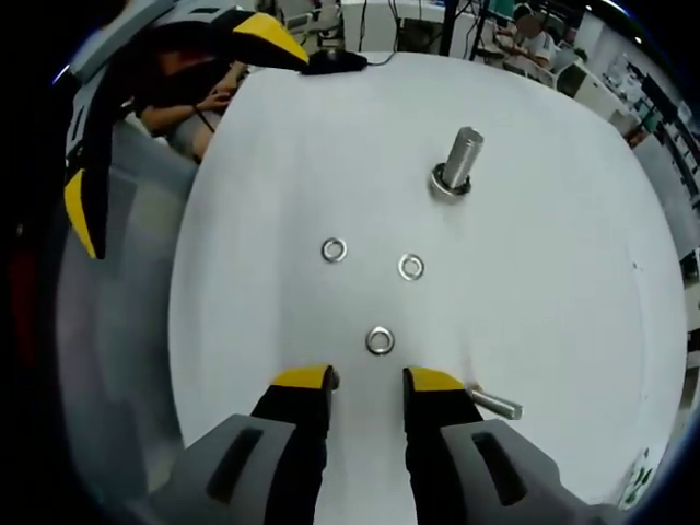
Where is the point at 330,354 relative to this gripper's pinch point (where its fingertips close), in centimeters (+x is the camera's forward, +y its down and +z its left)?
(1.9, -0.4, 2.2)

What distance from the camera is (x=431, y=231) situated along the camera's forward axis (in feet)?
0.559

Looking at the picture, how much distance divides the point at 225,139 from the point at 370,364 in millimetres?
297

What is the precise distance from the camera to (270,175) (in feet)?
0.644

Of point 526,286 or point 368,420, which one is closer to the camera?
point 368,420

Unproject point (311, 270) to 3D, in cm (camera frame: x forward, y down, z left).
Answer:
(16.4, 0.2, 3.4)

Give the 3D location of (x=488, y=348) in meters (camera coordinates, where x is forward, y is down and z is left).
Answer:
(0.140, 0.058, -0.092)

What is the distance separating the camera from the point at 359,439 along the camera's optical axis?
12.5cm

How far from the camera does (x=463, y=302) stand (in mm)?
152

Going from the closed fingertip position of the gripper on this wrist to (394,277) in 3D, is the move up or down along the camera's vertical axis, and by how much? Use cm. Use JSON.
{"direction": "up", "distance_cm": 5.5}

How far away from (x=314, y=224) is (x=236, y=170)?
0.119 m

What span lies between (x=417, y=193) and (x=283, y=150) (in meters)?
0.140

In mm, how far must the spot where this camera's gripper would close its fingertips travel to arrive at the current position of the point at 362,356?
19

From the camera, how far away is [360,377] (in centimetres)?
13.9

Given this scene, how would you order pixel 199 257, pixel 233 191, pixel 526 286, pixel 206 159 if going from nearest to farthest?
1. pixel 526 286
2. pixel 199 257
3. pixel 233 191
4. pixel 206 159

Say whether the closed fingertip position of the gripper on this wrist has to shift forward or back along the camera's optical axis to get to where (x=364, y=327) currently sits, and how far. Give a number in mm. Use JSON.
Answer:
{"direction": "forward", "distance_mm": 24}

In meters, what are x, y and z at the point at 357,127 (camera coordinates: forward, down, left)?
(0.213, -0.147, 0.002)

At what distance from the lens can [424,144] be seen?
20.2 centimetres

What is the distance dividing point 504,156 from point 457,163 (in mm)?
117

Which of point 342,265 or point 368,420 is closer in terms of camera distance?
point 368,420

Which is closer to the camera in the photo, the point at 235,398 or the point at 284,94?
the point at 235,398

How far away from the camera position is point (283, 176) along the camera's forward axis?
0.639ft

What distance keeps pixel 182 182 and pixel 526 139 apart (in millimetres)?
438

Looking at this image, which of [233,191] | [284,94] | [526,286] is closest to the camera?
[526,286]

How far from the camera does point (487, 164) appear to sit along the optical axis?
0.193 metres

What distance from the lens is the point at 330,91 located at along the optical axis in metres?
0.244
